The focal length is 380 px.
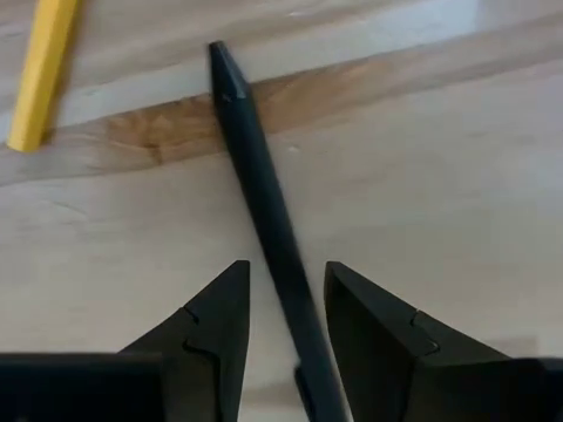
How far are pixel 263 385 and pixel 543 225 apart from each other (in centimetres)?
10.1

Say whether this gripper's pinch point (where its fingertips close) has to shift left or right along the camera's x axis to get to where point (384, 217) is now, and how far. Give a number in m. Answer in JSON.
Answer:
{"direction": "right", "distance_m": 0.025}

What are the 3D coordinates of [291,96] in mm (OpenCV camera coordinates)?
(2, -28, 92)

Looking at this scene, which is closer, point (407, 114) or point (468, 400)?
point (468, 400)

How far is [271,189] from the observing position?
10.0 cm

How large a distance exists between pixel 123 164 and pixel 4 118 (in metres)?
0.032

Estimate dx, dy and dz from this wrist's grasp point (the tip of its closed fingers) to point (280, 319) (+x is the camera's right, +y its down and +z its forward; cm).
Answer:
(-0.4, 1.5, 1.1)

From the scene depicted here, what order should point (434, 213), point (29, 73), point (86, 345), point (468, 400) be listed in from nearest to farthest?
point (468, 400)
point (29, 73)
point (434, 213)
point (86, 345)

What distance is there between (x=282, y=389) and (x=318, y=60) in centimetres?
11.0

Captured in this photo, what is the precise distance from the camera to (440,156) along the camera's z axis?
0.099 m

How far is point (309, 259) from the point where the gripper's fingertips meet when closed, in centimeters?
0.8

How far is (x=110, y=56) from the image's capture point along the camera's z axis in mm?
88

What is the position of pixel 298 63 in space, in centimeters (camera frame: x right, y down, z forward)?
(0.4, -3.4, 8.9)

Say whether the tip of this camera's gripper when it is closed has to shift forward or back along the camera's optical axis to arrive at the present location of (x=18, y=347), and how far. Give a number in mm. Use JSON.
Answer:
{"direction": "forward", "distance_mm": 18}

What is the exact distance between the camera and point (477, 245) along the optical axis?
0.110 metres

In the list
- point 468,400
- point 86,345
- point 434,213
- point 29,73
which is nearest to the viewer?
point 468,400

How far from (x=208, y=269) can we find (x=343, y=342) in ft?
0.151

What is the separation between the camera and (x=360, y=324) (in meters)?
0.078

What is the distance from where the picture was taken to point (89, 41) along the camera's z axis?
0.086m

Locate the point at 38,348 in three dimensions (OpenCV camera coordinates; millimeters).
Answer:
(-86, 49, 128)

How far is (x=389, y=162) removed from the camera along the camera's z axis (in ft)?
0.325

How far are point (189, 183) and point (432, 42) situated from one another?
0.222ft

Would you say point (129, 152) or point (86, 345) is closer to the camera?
point (129, 152)

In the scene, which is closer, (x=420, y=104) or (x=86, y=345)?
(x=420, y=104)

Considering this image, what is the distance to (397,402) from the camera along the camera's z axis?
0.213 feet

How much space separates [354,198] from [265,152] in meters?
0.027

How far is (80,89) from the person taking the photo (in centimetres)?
9.1
